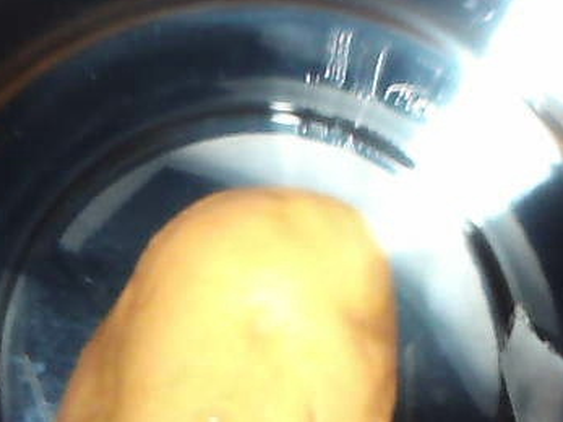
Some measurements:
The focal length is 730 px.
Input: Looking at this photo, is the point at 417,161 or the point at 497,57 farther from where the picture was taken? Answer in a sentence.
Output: I'd go with the point at 417,161.
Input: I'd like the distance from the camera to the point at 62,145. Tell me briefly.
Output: Maybe 18.3 centimetres.
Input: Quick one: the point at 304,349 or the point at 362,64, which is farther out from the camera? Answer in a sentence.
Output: My answer is the point at 362,64.
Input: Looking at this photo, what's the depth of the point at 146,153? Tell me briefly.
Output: Estimated at 19.1 centimetres.
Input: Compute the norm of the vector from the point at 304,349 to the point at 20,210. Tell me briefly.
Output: About 9.7 centimetres.
